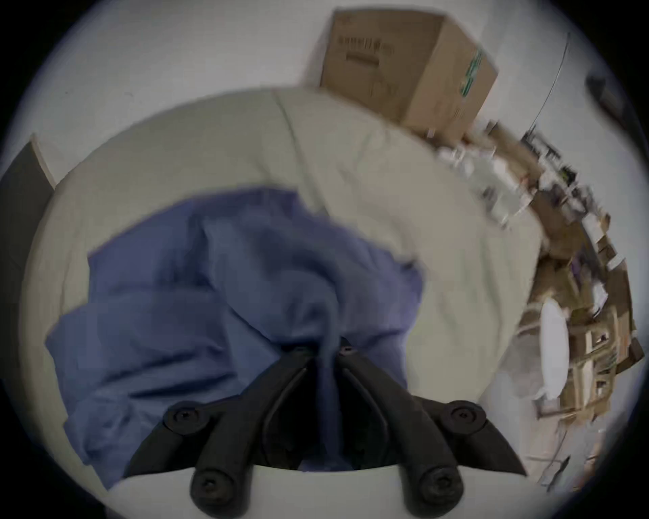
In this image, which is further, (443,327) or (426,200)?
(426,200)

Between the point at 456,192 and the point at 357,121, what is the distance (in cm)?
32.2

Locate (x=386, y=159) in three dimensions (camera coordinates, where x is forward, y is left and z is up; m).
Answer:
(0.338, -0.124, 0.201)

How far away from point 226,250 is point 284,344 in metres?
0.10

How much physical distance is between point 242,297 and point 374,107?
74.7 cm

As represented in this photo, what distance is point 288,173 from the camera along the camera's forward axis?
266mm

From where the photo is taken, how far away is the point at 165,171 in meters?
0.24

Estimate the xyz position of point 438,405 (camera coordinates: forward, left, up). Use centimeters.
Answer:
(5.1, -4.3, -5.5)

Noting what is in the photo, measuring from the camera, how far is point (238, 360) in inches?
5.22

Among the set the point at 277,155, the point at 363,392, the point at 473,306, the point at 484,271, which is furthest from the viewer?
the point at 277,155

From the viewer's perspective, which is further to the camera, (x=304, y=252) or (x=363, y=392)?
(x=304, y=252)

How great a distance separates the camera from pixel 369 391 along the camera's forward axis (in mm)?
61

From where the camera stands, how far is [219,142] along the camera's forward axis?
0.980 feet

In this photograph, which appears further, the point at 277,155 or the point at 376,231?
the point at 277,155

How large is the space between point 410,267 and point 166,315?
261 millimetres

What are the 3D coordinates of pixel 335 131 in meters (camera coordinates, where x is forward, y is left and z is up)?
(0.371, -0.023, 0.290)

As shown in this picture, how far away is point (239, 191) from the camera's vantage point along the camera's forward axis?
0.22 m

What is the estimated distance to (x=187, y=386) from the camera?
115 mm

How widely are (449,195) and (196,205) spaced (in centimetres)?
42.9

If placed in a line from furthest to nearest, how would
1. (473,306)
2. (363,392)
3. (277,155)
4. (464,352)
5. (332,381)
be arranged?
1. (277,155)
2. (473,306)
3. (464,352)
4. (332,381)
5. (363,392)

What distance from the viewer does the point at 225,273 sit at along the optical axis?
0.16m

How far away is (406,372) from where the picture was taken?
149mm

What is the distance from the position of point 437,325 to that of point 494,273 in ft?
0.56
